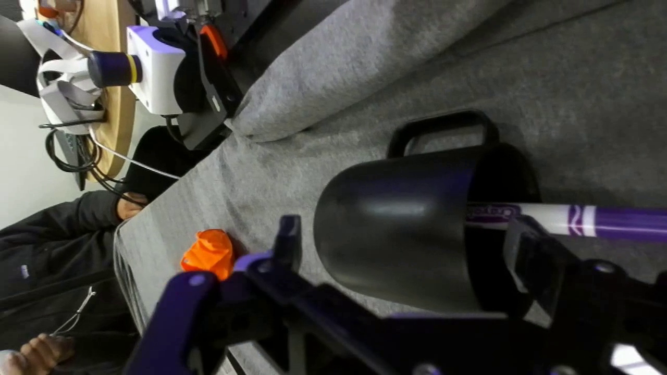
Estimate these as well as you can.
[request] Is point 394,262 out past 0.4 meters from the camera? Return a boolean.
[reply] false
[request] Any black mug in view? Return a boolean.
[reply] true
